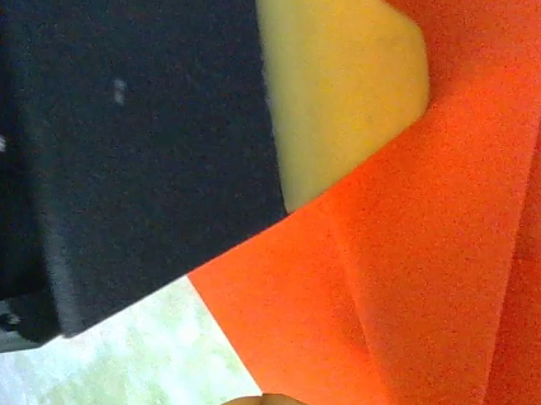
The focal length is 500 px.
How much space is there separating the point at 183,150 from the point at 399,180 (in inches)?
2.02

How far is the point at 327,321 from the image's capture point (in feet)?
0.381

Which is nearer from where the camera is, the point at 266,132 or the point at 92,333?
the point at 266,132

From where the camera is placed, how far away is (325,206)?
4.34 inches

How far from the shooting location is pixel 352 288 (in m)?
0.109

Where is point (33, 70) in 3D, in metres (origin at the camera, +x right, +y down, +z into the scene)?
(-0.025, -0.014, 0.051)

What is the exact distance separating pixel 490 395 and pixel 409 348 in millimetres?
17

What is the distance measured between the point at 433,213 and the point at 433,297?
1.7 centimetres

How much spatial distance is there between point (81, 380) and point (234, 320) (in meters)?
0.116

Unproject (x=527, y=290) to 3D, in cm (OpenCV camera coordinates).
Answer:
(4.4, 1.5, 8.5)

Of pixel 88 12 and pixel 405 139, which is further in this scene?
pixel 405 139

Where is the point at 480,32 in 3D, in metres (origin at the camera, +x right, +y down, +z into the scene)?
(0.034, -0.028, 0.083)

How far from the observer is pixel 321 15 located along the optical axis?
66mm

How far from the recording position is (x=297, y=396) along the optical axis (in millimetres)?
127

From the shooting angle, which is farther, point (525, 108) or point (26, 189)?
point (525, 108)

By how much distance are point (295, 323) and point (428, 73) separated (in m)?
0.066

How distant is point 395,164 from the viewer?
9.7cm

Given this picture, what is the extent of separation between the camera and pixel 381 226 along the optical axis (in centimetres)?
10.1

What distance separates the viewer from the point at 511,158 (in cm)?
8.3

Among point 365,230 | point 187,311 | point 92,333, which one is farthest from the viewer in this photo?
point 92,333

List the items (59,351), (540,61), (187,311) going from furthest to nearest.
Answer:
1. (59,351)
2. (187,311)
3. (540,61)

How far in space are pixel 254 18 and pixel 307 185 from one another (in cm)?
2.2

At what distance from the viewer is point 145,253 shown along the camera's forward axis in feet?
0.196
